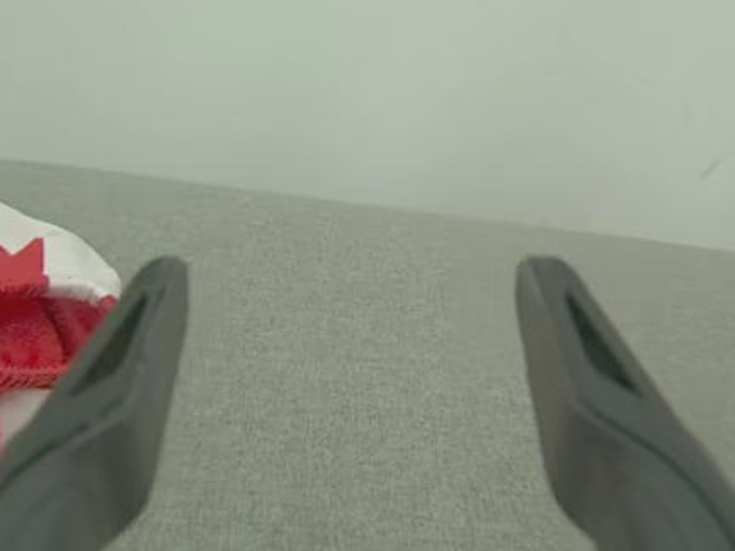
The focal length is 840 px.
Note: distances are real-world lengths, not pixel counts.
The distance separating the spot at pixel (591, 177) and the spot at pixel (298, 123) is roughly 0.225 m.
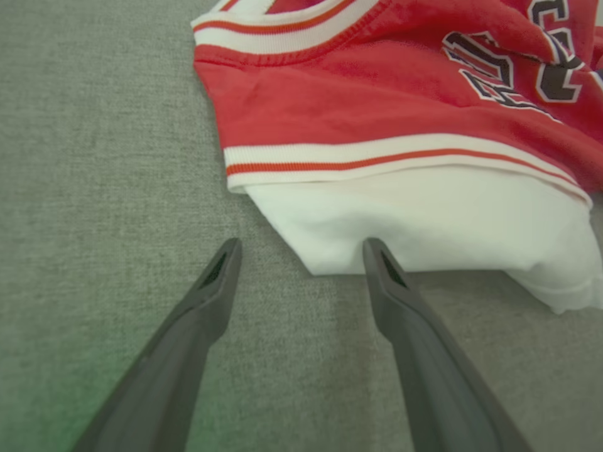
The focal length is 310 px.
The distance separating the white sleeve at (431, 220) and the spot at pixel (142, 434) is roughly 0.097 m.
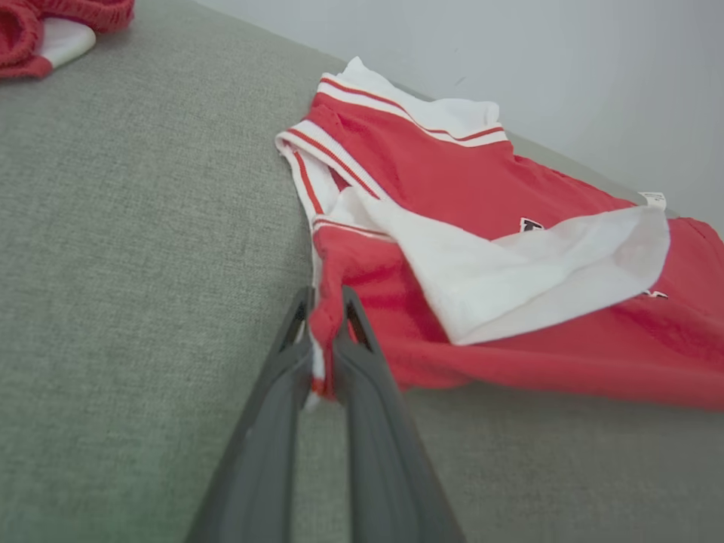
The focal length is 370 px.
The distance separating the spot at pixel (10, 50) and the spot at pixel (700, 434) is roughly 0.359 m.
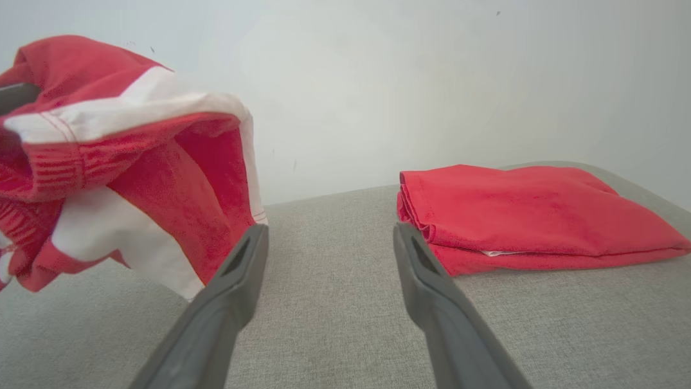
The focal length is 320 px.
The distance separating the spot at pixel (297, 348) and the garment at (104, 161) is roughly 0.165 m.
